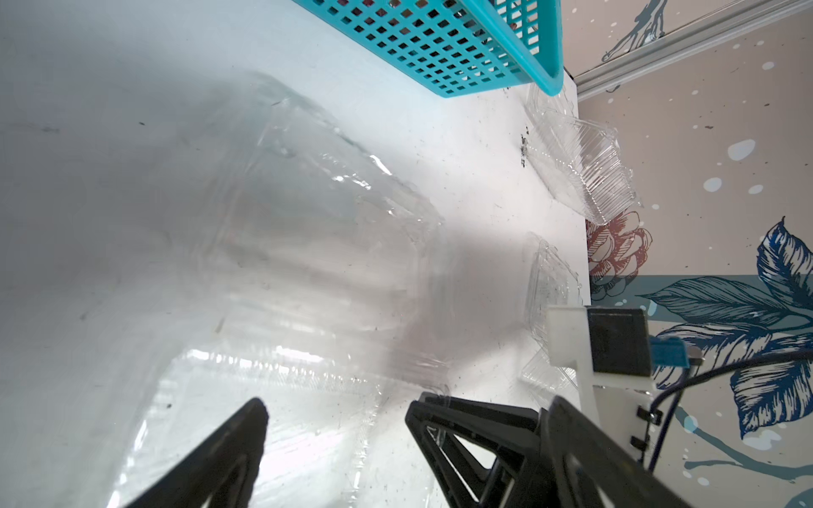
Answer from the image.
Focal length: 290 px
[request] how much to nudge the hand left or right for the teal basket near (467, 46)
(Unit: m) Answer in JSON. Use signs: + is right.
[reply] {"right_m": 0.046}
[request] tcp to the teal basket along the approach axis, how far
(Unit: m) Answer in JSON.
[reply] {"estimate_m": 0.187}
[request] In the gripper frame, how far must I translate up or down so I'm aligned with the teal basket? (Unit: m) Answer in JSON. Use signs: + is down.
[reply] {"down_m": -0.117}
